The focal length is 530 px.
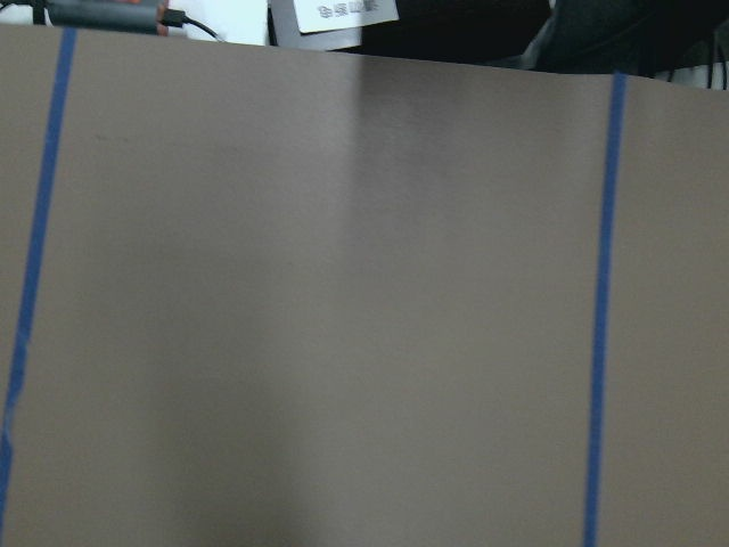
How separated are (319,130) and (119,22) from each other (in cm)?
18.6

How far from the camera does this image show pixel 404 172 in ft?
1.24

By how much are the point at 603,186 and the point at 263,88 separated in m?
0.26

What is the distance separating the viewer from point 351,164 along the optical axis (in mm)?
375

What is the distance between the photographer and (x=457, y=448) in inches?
14.64

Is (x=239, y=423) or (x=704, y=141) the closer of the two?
(x=239, y=423)

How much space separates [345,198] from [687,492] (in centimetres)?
32.8

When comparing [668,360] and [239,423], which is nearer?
[239,423]

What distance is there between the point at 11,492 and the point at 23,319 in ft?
0.37

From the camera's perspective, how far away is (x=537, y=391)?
377mm

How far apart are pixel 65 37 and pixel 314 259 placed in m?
0.23

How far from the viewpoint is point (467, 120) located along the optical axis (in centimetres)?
38.3

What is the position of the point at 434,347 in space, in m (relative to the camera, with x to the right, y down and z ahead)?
(0.049, 0.053, 0.372)

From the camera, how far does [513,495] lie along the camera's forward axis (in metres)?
0.37

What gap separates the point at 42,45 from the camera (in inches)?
14.44

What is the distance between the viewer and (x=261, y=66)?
37.5 cm

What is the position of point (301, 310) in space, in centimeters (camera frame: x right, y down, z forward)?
(-4.5, 2.7, 36.7)

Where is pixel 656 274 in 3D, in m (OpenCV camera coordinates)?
(0.214, 0.002, 0.387)

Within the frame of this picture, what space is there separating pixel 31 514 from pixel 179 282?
7.09 inches

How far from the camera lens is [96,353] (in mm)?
356
